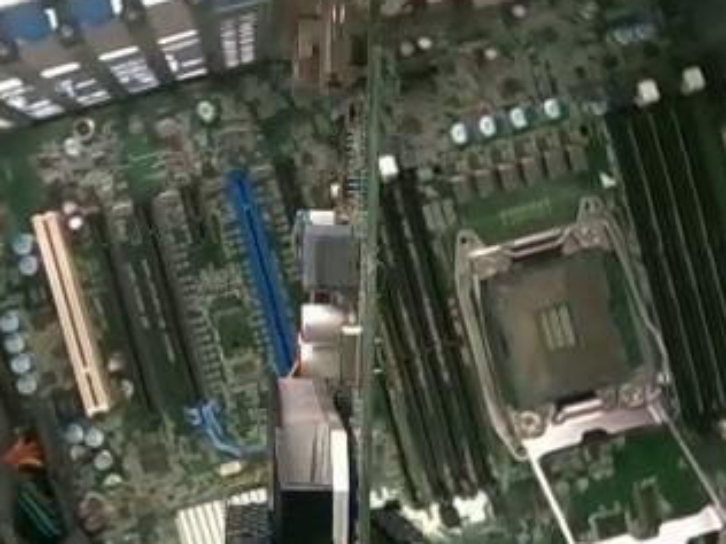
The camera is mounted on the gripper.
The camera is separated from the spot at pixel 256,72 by 15.1 inches.
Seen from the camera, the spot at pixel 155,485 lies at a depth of 15.1 inches.
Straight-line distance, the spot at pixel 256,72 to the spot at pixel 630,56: 6.4 inches.
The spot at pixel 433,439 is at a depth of 15.6 inches.
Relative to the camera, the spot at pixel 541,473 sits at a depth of 14.8 inches.
